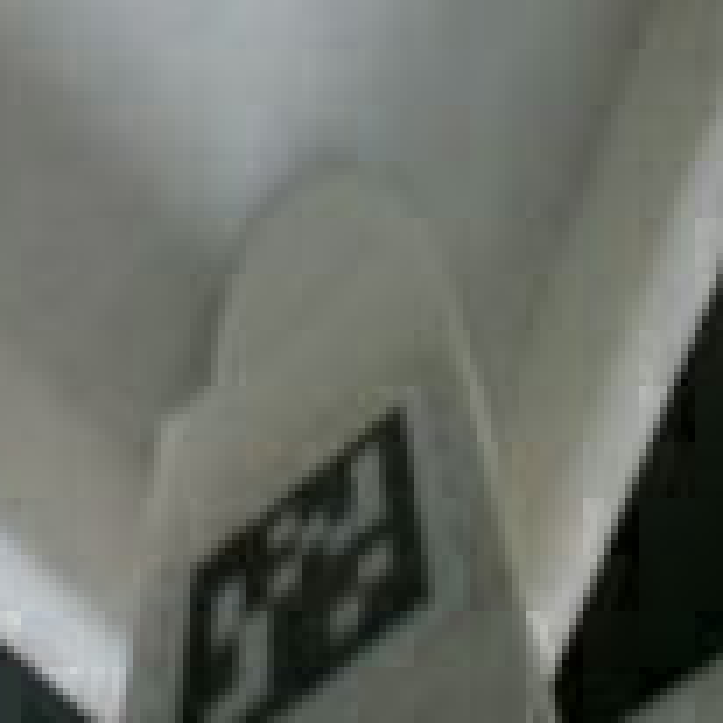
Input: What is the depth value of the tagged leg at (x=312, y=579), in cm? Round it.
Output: 9 cm
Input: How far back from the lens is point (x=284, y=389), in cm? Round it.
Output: 11 cm
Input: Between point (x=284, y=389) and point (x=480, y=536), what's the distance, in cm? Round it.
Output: 4 cm
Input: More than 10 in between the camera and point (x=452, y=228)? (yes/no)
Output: No
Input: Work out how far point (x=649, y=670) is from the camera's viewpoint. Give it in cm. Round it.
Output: 16 cm
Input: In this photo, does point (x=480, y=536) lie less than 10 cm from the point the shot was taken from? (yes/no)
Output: Yes
